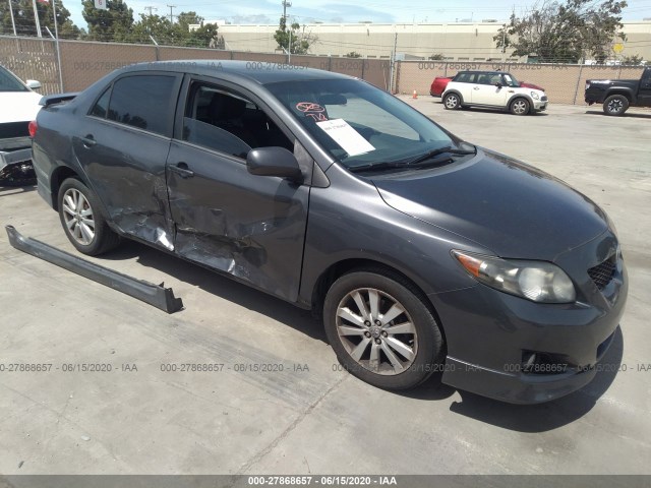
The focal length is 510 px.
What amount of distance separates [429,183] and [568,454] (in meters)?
1.59

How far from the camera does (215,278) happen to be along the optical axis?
14.4ft

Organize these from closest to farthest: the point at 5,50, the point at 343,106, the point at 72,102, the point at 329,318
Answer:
1. the point at 329,318
2. the point at 343,106
3. the point at 72,102
4. the point at 5,50

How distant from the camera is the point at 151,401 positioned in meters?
2.84

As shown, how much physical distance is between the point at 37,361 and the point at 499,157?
3510mm

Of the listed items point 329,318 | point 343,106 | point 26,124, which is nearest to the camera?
point 329,318

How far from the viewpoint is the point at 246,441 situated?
257 cm

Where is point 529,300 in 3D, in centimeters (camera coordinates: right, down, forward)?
(98, 27, 244)

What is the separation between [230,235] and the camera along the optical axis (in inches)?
134

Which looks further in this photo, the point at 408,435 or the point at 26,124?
the point at 26,124

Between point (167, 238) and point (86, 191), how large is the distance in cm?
106

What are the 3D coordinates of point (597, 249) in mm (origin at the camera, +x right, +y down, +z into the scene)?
(1503, 31, 2812)

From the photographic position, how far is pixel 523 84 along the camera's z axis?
2028 centimetres

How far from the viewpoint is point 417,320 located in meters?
2.68

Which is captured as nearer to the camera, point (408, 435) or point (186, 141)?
point (408, 435)

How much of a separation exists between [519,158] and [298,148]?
8271 millimetres

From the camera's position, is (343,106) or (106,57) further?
(106,57)

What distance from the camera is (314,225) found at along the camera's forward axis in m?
2.97

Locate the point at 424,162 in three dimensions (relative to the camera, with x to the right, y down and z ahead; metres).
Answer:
(0.65, -0.54, 3.34)

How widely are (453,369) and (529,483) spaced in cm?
61

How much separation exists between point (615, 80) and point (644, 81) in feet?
4.11

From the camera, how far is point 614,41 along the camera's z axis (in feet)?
163

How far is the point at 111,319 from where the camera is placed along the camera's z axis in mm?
3646
